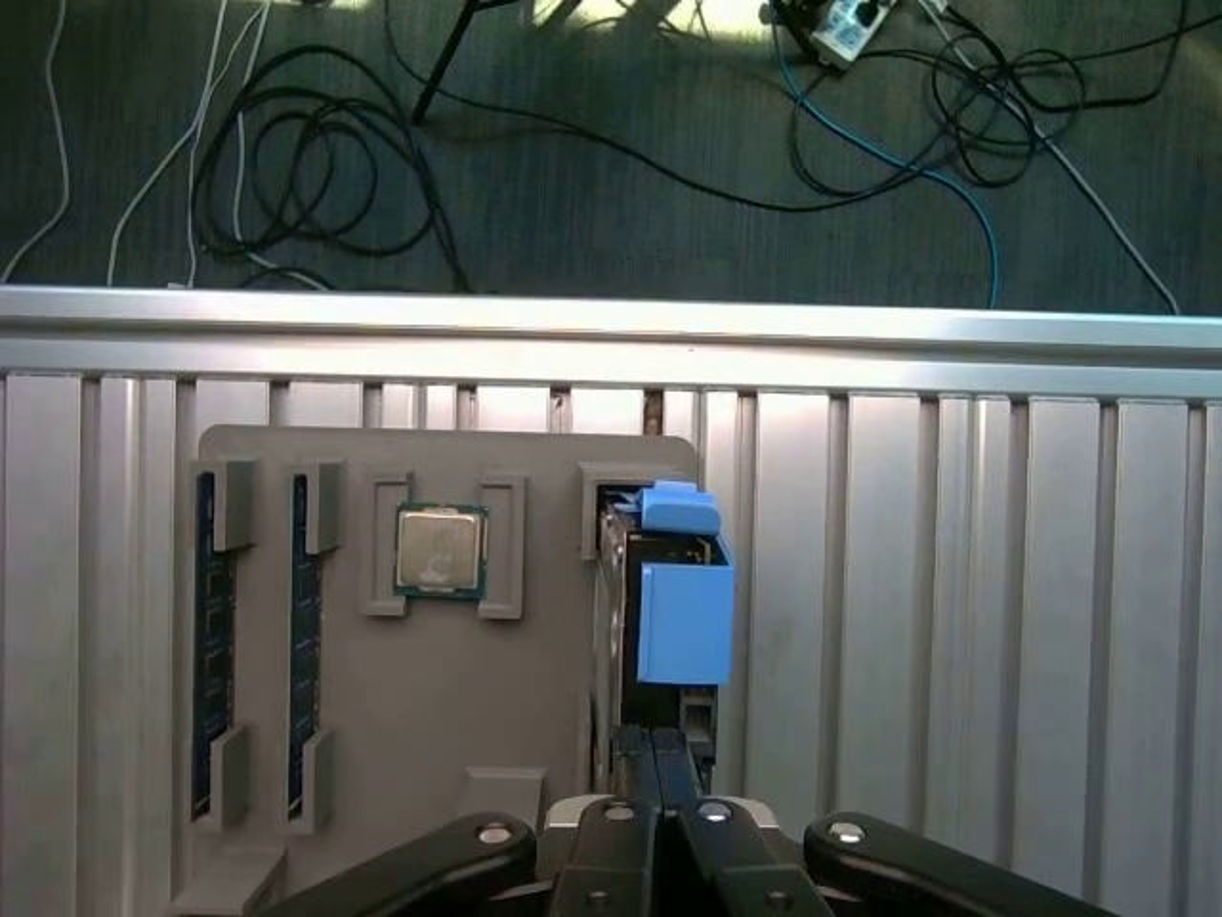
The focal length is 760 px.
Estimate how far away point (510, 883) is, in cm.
9.9
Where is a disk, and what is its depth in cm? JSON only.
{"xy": [686, 619], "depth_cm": 16.4}
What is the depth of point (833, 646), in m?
0.33
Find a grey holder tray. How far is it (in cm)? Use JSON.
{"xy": [384, 767], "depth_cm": 31.6}
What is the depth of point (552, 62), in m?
1.15
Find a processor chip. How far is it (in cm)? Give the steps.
Position in the image: (442, 551)
Edges: (396, 549), (486, 552)
Apparent span = √((486 - 396)² + (552 - 549)²) = 90 px
Real span ≈ 3.6 cm
Distance = focal length × real span / apparent span = 760 × 3.6 / 90 = 30.4 cm
